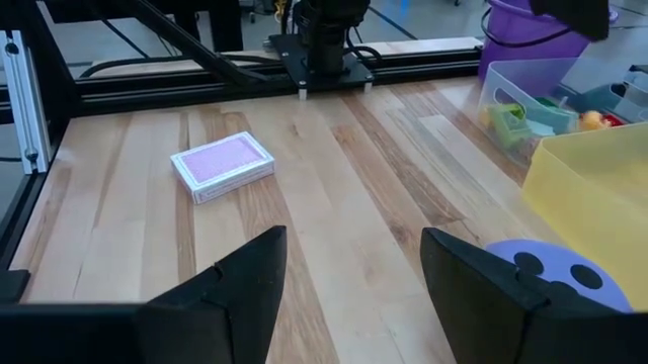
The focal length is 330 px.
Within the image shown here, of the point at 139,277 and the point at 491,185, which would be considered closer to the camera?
the point at 139,277

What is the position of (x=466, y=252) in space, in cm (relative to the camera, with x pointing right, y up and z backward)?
(3.7, -1.8, -8.5)

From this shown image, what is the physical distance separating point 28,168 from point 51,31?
158 mm

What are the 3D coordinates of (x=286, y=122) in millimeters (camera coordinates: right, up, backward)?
(-52, 80, -444)

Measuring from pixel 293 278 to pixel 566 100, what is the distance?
0.51m

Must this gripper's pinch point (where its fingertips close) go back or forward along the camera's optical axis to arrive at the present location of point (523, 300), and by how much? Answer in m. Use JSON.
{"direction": "back", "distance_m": 0.048}

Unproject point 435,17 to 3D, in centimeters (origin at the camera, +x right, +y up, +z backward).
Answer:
(129.3, 191.7, -381.3)

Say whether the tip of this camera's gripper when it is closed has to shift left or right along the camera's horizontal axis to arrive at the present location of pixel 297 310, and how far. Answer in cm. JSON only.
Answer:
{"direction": "left", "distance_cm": 3.1}

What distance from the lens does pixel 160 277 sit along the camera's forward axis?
0.873ft

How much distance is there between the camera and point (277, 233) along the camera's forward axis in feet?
0.33

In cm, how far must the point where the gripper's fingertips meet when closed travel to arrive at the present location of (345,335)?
16.2

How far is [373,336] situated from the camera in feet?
0.79

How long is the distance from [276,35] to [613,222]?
55.2 centimetres

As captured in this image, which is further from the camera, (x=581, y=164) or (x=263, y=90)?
(x=263, y=90)

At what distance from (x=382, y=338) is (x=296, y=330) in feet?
0.21

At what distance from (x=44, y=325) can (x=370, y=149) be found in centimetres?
39.1

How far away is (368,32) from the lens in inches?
128.70

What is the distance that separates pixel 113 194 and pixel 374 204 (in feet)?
0.86

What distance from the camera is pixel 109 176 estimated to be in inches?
13.72

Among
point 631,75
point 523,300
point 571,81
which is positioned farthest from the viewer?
point 571,81

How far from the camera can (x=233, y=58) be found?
57.5cm

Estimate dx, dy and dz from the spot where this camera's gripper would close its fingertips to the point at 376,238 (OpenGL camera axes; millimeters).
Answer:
(38, -33, -200)

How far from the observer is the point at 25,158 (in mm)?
344

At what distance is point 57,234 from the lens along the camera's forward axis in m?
0.29

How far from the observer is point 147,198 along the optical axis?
12.94 inches

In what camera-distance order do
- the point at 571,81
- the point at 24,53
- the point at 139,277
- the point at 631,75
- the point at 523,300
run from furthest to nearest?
the point at 571,81 → the point at 631,75 → the point at 24,53 → the point at 139,277 → the point at 523,300

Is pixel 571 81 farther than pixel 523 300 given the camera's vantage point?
Yes
